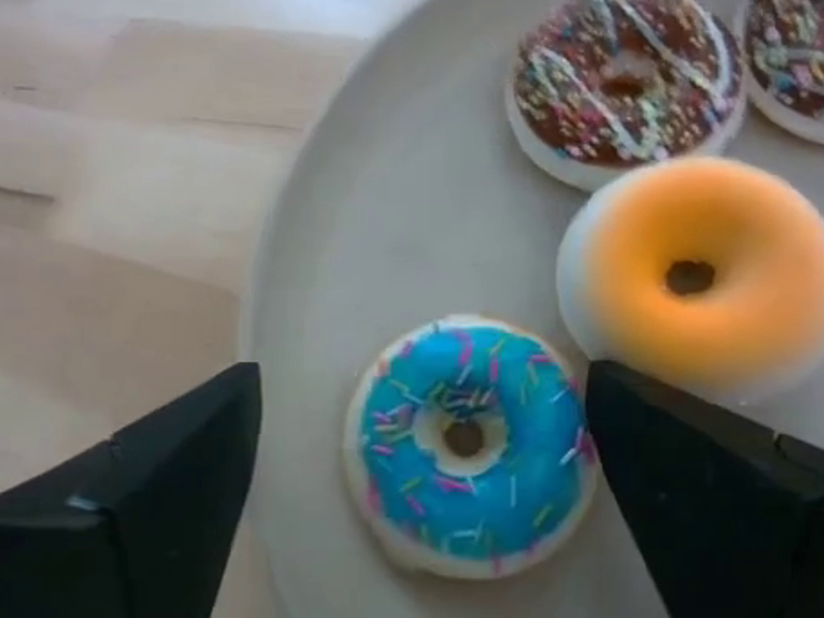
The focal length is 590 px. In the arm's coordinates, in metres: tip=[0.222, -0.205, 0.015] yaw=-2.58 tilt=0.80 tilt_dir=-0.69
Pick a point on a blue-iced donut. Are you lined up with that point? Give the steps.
Blue-iced donut: at (471, 460)
Going straight down, the gripper lands at: (445, 397)
Error right in the image ~ 0.003 m
Error up in the image ~ -0.012 m
Image right, in the arm's axes = (cos(yaw), sin(yaw)) = (cos(-2.58), sin(-2.58)) = (-0.846, -0.533)
Image up, in the arm's axes = (-sin(yaw), cos(yaw)) = (0.533, -0.846)
Move = error right * image right + error up * image up = 0.003 * (-0.846, -0.533) + (-0.012) * (0.533, -0.846) = (-0.009, 0.009) m
New position = tip + move = (0.222, -0.205) + (-0.009, 0.009) = (0.213, -0.196) m
Distance to move = sqrt((-0.009)**2 + 0.009**2) = 0.013 m
Lined up (within 0.02 m)? 0.013 < 0.02, so yes
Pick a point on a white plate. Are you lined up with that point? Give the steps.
White plate: at (419, 217)
Going straight down, the gripper lands at: (445, 397)
Error right in the image ~ -0.009 m
Error up in the image ~ 0.048 m
Image right, in the arm's axes = (cos(yaw), sin(yaw)) = (cos(-2.58), sin(-2.58)) = (-0.846, -0.533)
Image up, in the arm's axes = (-sin(yaw), cos(yaw)) = (0.533, -0.846)
Move = error right * image right + error up * image up = -0.009 * (-0.846, -0.533) + 0.048 * (0.533, -0.846) = (0.033, -0.036) m
New position = tip + move = (0.222, -0.205) + (0.033, -0.036) = (0.255, -0.241) m
Distance to move = sqrt(0.033**2 + (-0.036)**2) = 0.049 m
Lined up (within 0.02 m)? 0.049 >= 0.02, so no
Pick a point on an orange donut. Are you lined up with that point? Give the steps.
Orange donut: at (729, 336)
Going straight down, the gripper lands at: (445, 397)
Error right in the image ~ 0.051 m
Error up in the image ~ 0.008 m
Image right, in the arm's axes = (cos(yaw), sin(yaw)) = (cos(-2.58), sin(-2.58)) = (-0.846, -0.533)
Image up, in the arm's axes = (-sin(yaw), cos(yaw)) = (0.533, -0.846)
Move = error right * image right + error up * image up = 0.051 * (-0.846, -0.533) + 0.008 * (0.533, -0.846) = (-0.039, -0.034) m
New position = tip + move = (0.222, -0.205) + (-0.039, -0.034) = (0.183, -0.239) m
Distance to move = sqrt((-0.039)**2 + (-0.034)**2) = 0.052 m
Lined up (within 0.02 m)? 0.052 >= 0.02, so no
